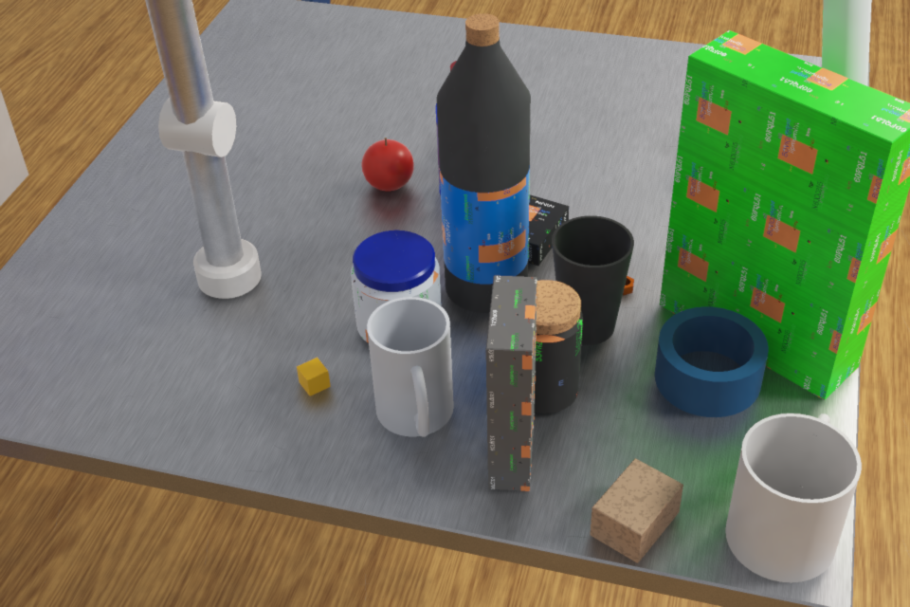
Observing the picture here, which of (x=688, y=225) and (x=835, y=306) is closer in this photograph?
(x=835, y=306)

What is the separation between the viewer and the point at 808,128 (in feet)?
3.19

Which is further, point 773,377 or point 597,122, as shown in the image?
point 597,122

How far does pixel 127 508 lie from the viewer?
6.788 ft

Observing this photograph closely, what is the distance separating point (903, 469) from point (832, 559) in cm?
120.4

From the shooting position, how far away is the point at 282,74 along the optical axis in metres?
1.59

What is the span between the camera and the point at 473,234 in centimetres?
115.6

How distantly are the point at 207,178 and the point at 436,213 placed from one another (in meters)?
0.29

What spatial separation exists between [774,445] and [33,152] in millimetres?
2361

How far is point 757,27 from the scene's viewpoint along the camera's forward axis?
3242 mm

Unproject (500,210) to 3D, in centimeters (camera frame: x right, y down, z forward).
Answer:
(4.4, -9.0, 113.6)

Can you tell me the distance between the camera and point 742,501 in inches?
37.37

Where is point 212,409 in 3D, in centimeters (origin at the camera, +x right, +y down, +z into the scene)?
(-23.3, 10.2, 113.4)

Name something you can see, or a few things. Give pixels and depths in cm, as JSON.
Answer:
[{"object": "bottle", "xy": [483, 167], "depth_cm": 110.0}, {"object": "cup", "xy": [593, 281], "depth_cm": 111.4}]

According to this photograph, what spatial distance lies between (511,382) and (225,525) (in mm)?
1208

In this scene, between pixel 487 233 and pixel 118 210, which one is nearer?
pixel 487 233

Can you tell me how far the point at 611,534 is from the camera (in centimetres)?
98.9

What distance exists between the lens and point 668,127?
1.47 meters
